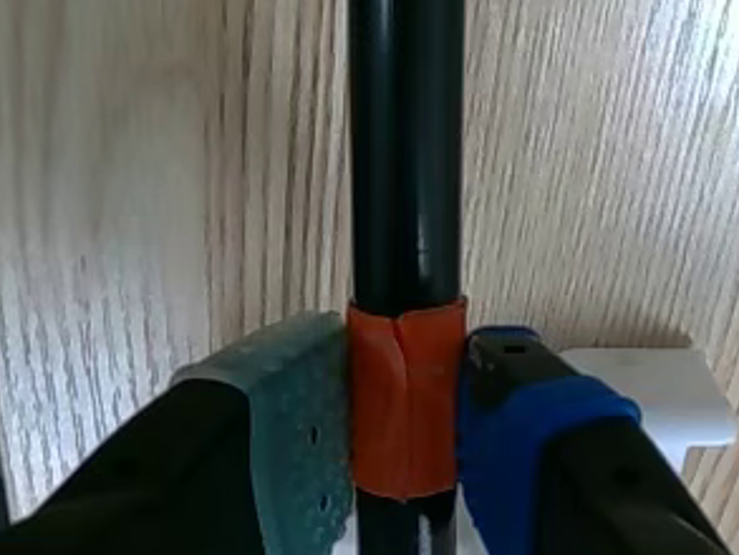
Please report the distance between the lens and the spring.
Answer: No spring visible
